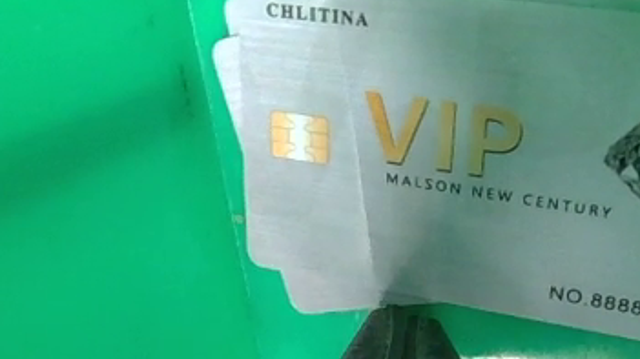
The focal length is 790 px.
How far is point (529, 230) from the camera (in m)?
0.13
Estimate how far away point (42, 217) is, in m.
0.11
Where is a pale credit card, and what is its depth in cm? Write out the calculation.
Pixel: (500, 146)
Opposite edges: (481, 307), (511, 0)
Size in pixels = sqrt((511 - 481)^2 + (307 - 0)^2) = 308 px
Real size ≈ 5.3 cm
Distance from the camera = focal length * real size / size in pixels = 790 * 5.3 / 308 = 13.6 cm
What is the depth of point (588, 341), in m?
0.14
